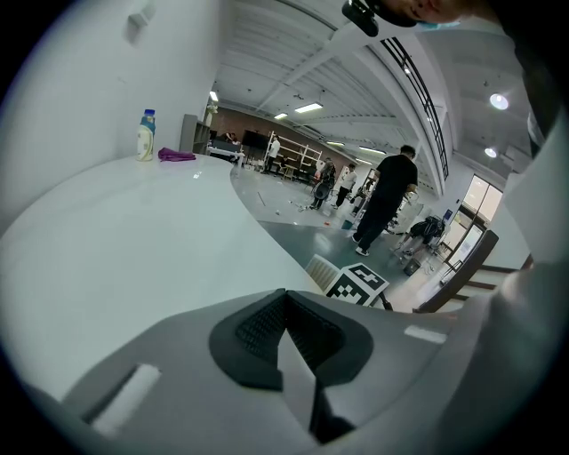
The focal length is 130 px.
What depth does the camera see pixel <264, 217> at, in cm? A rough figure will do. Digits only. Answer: 248
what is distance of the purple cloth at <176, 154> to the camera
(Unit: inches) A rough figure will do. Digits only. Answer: 18
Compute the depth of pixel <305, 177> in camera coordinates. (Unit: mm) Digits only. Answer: 5648
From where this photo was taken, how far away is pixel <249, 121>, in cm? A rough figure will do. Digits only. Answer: 451
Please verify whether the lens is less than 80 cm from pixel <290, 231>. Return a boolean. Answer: False
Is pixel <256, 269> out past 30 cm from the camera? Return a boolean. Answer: False
